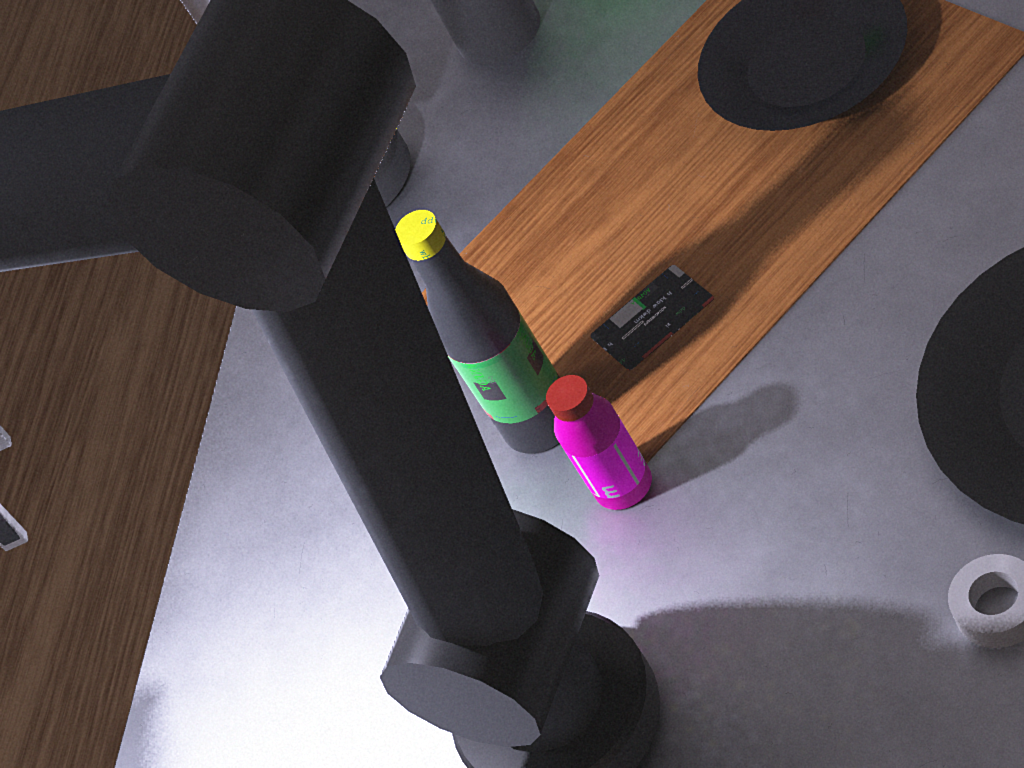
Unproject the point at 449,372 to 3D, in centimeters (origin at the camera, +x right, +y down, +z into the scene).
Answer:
(-3.3, -0.6, 122.0)

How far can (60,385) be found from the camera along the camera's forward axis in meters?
3.014

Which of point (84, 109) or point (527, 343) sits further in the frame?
point (527, 343)

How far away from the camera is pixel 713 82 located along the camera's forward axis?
183.2 centimetres

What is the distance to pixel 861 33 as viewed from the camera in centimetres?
181.8

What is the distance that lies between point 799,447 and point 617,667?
21.6 centimetres

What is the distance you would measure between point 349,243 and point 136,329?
1.981 m

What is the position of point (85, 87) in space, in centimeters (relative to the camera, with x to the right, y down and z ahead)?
(-62.8, -43.7, 337.6)

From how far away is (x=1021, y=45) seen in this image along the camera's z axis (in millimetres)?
1751

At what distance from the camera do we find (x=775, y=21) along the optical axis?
6.097 ft

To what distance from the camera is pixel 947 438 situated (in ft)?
5.081

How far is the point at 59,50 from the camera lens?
345.5 centimetres

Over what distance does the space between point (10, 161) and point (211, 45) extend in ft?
0.477

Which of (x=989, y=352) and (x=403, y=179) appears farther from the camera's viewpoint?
(x=403, y=179)

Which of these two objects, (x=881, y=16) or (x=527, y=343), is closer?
(x=527, y=343)

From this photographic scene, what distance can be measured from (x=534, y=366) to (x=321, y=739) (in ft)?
0.998

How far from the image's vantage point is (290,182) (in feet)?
3.307
